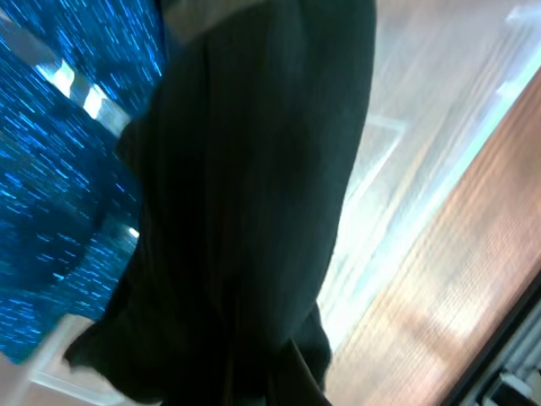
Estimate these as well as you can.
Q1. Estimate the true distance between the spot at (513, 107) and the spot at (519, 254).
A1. About 14.5 centimeters.

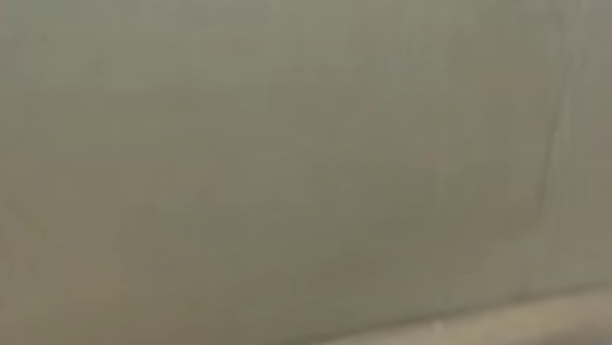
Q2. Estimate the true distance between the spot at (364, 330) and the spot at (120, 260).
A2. About 33.7 centimeters.

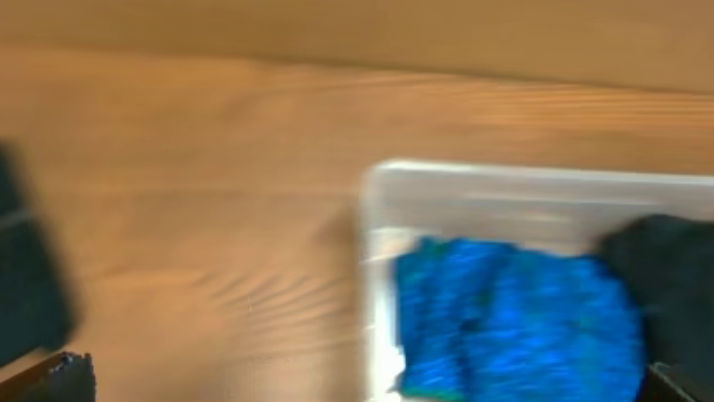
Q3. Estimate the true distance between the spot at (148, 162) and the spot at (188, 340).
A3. About 18.9 centimeters.

